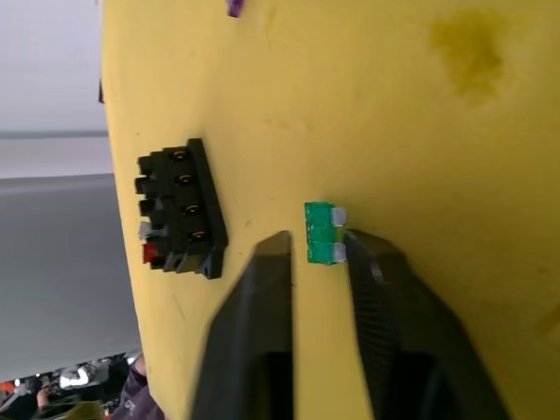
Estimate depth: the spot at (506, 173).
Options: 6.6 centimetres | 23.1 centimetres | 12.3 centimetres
6.6 centimetres
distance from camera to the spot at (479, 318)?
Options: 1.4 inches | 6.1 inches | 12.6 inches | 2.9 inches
2.9 inches
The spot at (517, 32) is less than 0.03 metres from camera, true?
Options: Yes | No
No
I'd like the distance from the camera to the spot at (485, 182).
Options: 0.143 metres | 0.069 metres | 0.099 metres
0.069 metres
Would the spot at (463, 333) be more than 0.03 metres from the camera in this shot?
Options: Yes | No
Yes
